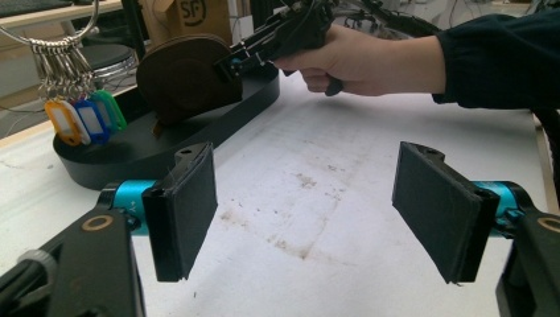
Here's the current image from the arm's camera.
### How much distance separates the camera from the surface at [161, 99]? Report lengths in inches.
12.3in

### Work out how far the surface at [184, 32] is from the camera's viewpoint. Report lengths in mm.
2308mm

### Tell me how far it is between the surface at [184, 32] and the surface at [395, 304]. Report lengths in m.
2.554m

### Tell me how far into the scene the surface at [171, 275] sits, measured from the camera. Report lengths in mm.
77mm

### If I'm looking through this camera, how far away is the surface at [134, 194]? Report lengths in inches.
3.2in

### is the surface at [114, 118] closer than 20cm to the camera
no

